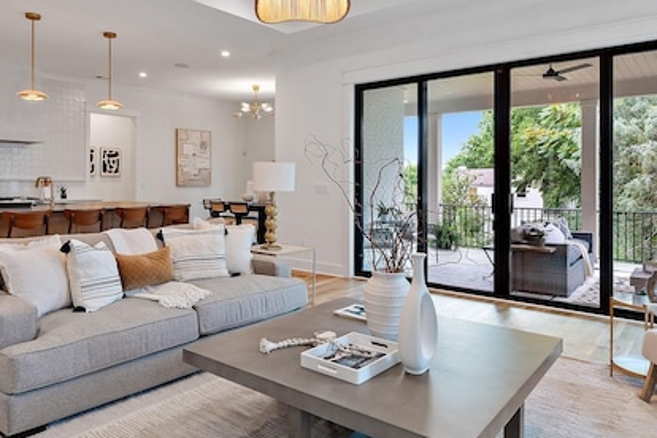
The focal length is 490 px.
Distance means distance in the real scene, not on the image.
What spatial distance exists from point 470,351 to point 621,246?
2995 millimetres

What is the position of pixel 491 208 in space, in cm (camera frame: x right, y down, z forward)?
(166, -12, 514)

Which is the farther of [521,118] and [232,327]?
[521,118]

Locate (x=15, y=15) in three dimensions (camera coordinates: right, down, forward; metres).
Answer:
(-3.30, -2.14, 4.85)

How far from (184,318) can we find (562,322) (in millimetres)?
3172

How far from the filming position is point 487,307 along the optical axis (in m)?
4.76

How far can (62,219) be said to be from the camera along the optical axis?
564 centimetres

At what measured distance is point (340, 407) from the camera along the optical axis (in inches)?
65.4

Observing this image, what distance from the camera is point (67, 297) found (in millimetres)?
2750

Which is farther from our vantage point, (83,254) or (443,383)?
(83,254)

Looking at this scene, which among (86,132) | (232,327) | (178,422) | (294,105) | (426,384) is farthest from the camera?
(86,132)

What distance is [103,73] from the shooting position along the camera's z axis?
7695 mm

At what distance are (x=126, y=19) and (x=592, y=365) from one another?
5279 millimetres

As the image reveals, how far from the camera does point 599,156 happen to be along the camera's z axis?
4.50m

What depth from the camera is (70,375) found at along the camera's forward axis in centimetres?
229

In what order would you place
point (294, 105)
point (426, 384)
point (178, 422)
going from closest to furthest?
point (426, 384) < point (178, 422) < point (294, 105)

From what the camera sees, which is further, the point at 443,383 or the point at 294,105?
the point at 294,105

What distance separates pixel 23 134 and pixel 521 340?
7409 millimetres

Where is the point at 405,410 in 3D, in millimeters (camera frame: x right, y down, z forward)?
(246, 620, 1647)

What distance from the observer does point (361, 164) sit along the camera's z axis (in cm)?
599

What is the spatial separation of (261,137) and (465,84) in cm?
632

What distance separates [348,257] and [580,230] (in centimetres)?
251

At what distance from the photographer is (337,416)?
1.67m
